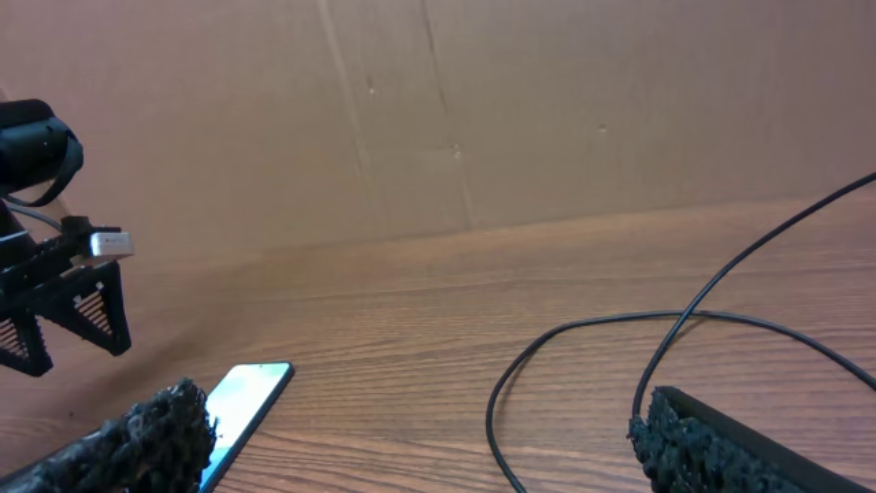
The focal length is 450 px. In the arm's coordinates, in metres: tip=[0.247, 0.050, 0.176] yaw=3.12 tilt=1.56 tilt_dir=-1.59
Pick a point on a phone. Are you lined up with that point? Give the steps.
Phone: at (244, 395)
Going straight down, the gripper lands: below the image
Error right in the image ≈ -0.227 m
Error up in the image ≈ 0.241 m
Image right, in the arm's axes = (cos(yaw), sin(yaw)) = (cos(3.12), sin(3.12)) = (-1.000, 0.022)
Image up, in the arm's axes = (-sin(yaw), cos(yaw)) = (-0.022, -1.000)
Move = error right × image right + error up × image up = -0.227 × (-1.000, 0.022) + 0.241 × (-0.022, -1.000) = (0.222, -0.246) m
New position = tip + move = (0.247, 0.050) + (0.222, -0.246) = (0.469, -0.196) m
Distance to move = √(0.222² + (-0.246)²) = 0.331 m
Lined up (within 0.02 m)? 0.331 ≥ 0.02, so no
